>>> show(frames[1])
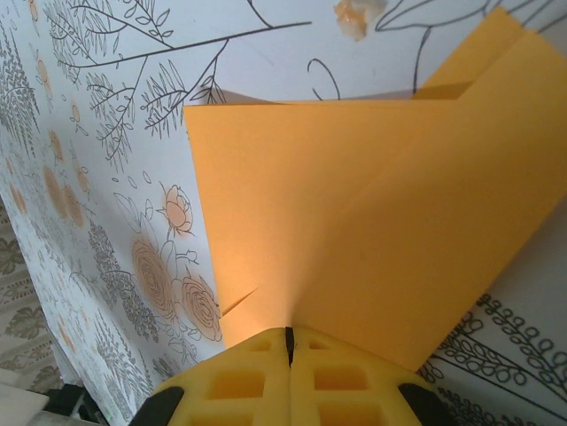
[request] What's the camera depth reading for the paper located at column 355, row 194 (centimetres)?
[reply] about 6.5 centimetres
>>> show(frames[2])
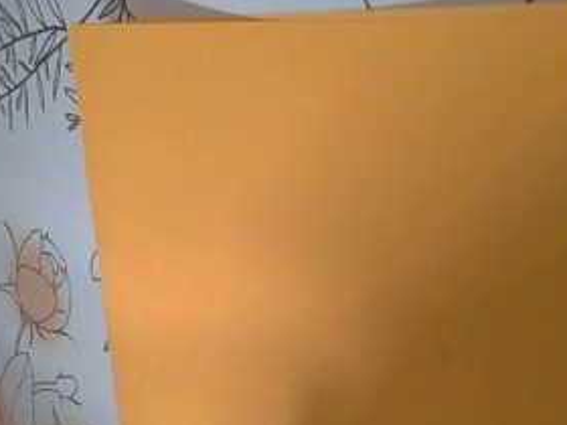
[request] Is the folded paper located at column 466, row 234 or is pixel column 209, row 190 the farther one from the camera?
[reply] pixel column 209, row 190
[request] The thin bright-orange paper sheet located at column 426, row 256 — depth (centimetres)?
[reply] about 6.9 centimetres
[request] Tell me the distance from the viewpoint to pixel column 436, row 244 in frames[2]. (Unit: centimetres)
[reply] about 6.8 centimetres
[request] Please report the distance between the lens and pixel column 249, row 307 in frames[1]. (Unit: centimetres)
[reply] about 10.4 centimetres
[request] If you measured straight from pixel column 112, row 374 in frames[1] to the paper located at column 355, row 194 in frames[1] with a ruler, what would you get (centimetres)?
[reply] about 32.9 centimetres
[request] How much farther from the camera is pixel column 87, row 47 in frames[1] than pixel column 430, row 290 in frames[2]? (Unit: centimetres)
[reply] 6.5 centimetres
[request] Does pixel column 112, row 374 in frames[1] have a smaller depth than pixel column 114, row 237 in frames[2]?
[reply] no
